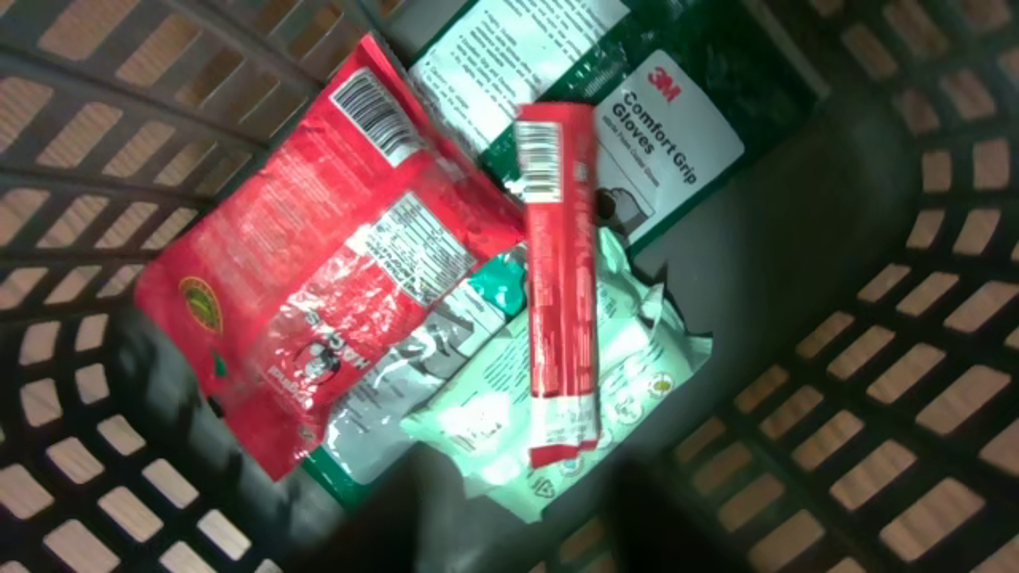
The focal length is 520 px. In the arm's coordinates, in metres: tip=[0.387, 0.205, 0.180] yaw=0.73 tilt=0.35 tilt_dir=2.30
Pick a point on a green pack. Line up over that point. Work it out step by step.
Green pack: pixel (691, 85)
Going straight down, the gripper lands at: (511, 330)
Gap right in the picture ≈ 0.078 m
Gap up in the picture ≈ 0.110 m
Picture right, in the arm's axes = (cos(yaw), sin(yaw)) = (cos(0.73), sin(0.73)) = (0.745, 0.667)
Picture up, in the arm's axes = (-sin(yaw), cos(yaw)) = (-0.667, 0.745)
Move = gap right × picture right + gap up × picture up = 0.078 × (0.745, 0.667) + 0.110 × (-0.667, 0.745) = (-0.015, 0.134) m
New position = tip + move = (0.387, 0.205) + (-0.015, 0.134) = (0.372, 0.339) m
Distance to move = √((-0.015)² + 0.134²) = 0.135 m
Lined up to begin with (within 0.02 m)? 0.135 ≥ 0.02, so no
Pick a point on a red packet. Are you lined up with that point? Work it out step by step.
Red packet: pixel (553, 124)
Going straight down, the gripper lands at: (511, 330)
Gap right in the picture ≈ 0.015 m
Gap up in the picture ≈ 0.086 m
Picture right, in the arm's axes = (cos(yaw), sin(yaw)) = (cos(0.73), sin(0.73)) = (0.745, 0.667)
Picture up, in the arm's axes = (-sin(yaw), cos(yaw)) = (-0.667, 0.745)
Move = gap right × picture right + gap up × picture up = 0.015 × (0.745, 0.667) + 0.086 × (-0.667, 0.745) = (-0.046, 0.074) m
New position = tip + move = (0.387, 0.205) + (-0.046, 0.074) = (0.341, 0.279) m
Distance to move = √((-0.046)² + 0.074²) = 0.087 m
Lined up (within 0.02 m)? 0.087 ≥ 0.02, so no
